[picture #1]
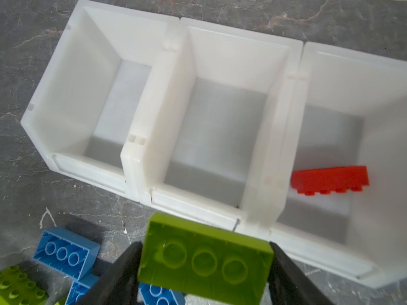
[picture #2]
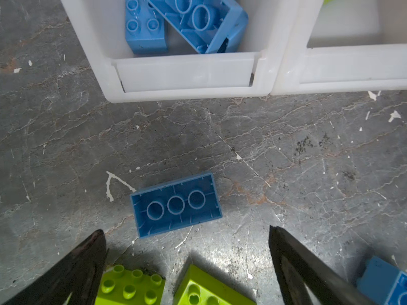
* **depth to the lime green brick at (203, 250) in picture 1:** 0.083 m.
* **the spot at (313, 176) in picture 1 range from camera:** 0.173 m.
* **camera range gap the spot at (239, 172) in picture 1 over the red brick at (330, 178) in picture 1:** 0.039 m.
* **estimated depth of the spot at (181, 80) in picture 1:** 0.184 m.
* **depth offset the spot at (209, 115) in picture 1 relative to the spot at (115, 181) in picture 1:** 0.042 m.
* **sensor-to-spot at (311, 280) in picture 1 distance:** 0.187 m.
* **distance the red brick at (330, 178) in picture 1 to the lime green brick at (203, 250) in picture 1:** 0.157 m.
